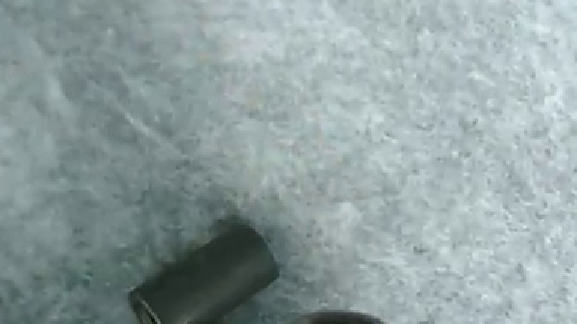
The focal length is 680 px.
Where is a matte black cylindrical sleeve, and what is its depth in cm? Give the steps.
Position in the image: (190, 296)
Edge pixels: (185, 257), (223, 314)
Size in pixels = sqrt((223 - 185)^2 + (314 - 257)^2) = 69 px
Physical size ≈ 1.7 cm
Depth = focal length * physical size / size in pixels = 680 * 1.7 / 69 = 16.8 cm
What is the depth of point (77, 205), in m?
0.171
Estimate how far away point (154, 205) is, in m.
0.179
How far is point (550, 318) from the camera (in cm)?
21.2
